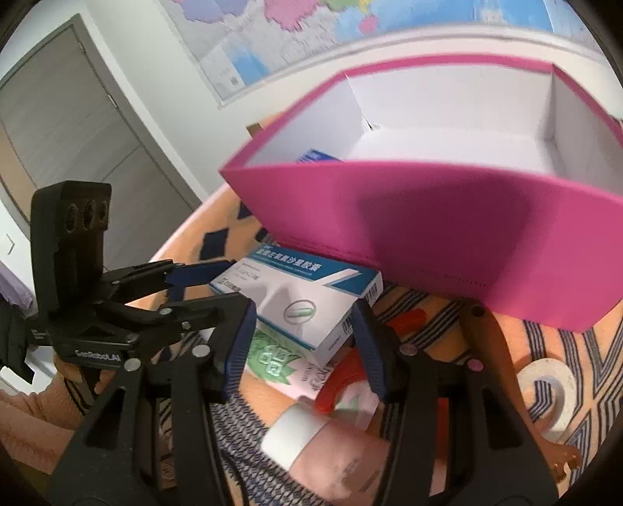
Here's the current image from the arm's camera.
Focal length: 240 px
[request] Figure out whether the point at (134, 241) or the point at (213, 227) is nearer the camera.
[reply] the point at (213, 227)
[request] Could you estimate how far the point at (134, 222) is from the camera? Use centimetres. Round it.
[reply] 107 cm
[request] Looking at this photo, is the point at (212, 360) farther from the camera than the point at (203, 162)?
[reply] nope
